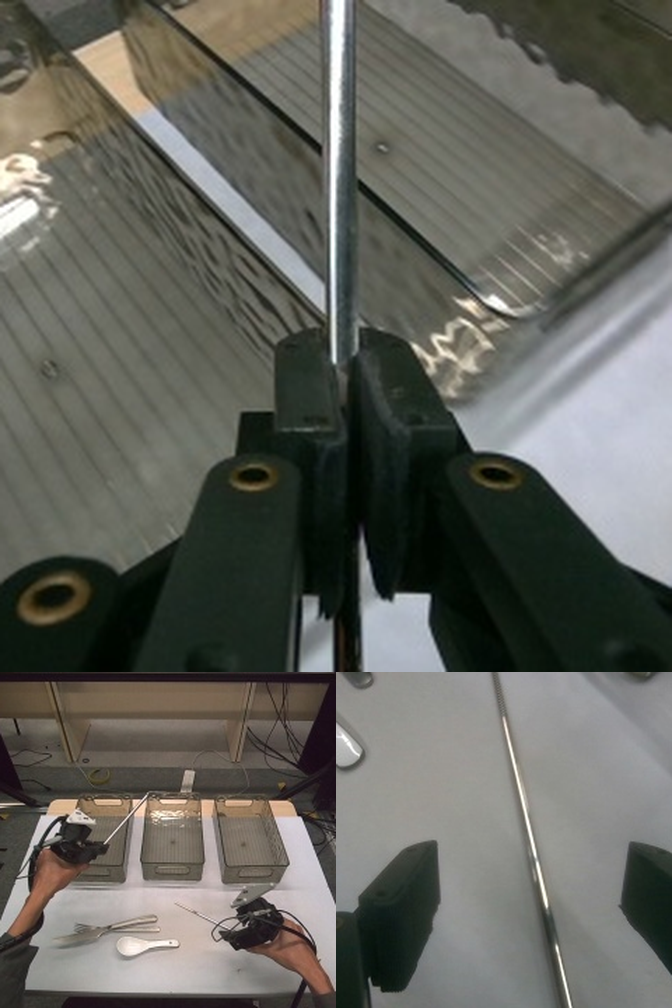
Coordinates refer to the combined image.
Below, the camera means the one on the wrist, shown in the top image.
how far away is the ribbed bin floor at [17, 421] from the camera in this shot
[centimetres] It's about 24 centimetres away.
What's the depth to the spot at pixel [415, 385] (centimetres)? It's about 9 centimetres away.
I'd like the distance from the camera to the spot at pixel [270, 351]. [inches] Roughly 10 inches.
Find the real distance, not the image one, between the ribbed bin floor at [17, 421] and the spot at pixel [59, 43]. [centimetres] 15 centimetres
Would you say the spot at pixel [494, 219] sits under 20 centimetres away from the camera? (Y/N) N
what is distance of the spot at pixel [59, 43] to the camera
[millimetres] 238 millimetres, roughly.
